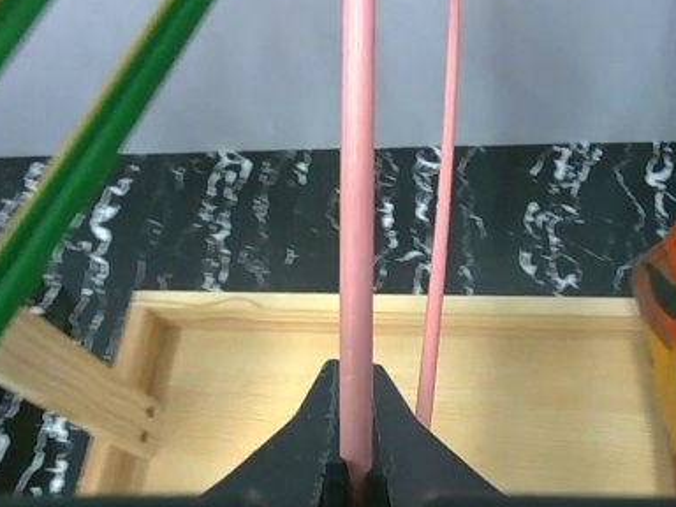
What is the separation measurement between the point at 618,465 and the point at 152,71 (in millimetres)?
434

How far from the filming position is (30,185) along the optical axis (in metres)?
0.806

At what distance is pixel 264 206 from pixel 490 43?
0.275 meters

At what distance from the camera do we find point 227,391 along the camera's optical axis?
61.2 centimetres

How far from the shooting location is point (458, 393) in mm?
567

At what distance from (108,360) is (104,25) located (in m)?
0.307

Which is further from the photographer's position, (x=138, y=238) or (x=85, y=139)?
(x=138, y=238)

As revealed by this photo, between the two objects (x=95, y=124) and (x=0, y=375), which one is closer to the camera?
(x=95, y=124)

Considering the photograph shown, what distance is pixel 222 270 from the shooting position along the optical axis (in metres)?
0.689

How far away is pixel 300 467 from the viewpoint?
0.288 feet

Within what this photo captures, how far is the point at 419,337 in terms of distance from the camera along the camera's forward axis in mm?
598

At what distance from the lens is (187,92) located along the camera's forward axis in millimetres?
692

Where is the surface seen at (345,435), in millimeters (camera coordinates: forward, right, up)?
(98, 1, -26)

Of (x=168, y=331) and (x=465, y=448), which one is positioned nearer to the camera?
(x=465, y=448)

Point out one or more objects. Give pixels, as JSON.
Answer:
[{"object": "hanger", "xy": [358, 124]}]

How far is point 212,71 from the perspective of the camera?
0.658m

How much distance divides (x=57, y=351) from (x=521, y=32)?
0.433 metres

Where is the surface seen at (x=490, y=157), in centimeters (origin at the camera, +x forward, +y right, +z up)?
(68.9, 15.2, 9.5)
